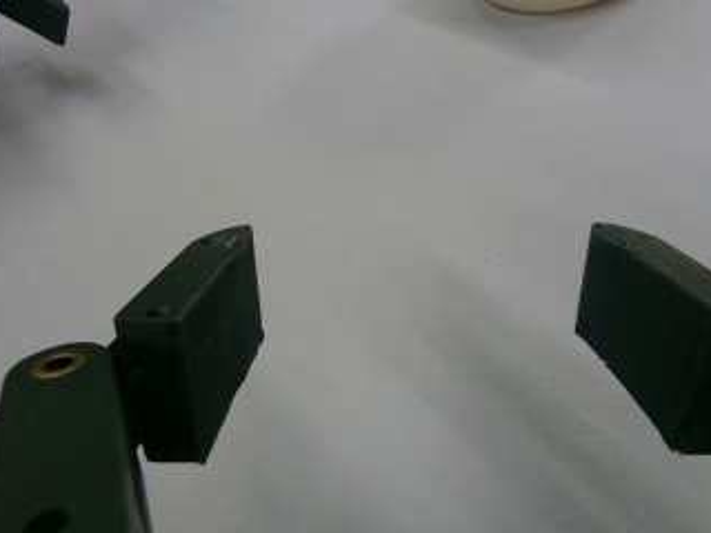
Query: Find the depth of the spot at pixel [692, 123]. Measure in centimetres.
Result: 17.1 centimetres.
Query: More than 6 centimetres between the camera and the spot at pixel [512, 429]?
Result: Yes.
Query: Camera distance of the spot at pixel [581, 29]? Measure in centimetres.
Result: 21.6 centimetres.
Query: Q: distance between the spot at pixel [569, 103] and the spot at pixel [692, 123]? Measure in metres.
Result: 0.046 metres.
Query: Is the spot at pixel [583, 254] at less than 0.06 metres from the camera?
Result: No.
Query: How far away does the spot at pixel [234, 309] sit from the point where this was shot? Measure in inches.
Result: 3.6 inches.
